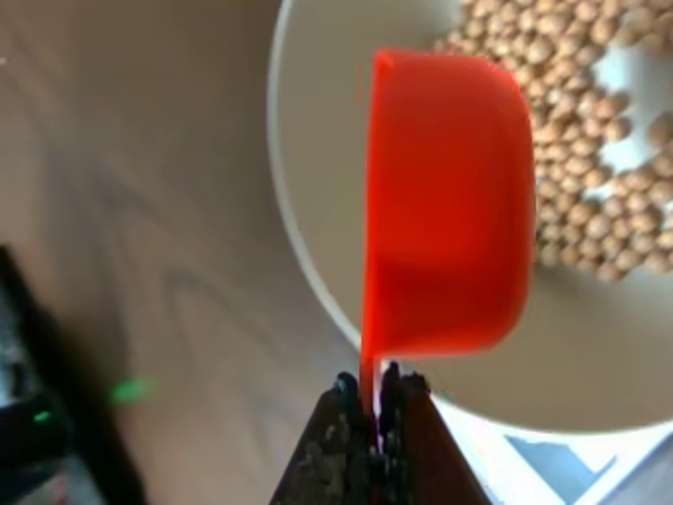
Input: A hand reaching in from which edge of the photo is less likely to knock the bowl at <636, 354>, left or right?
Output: Left
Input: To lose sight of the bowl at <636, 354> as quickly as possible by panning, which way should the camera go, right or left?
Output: Left
